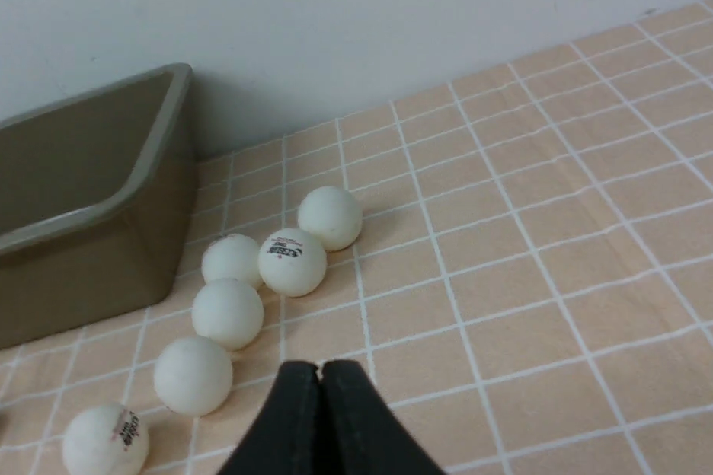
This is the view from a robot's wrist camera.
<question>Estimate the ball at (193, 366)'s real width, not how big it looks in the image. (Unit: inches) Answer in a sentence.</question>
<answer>A grasp on the ball at (193, 366) requires a jaw opening of about 1.5 in.</answer>
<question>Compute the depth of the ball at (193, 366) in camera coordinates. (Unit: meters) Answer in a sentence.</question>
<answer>The ball at (193, 366) is at a depth of 0.336 m.</answer>
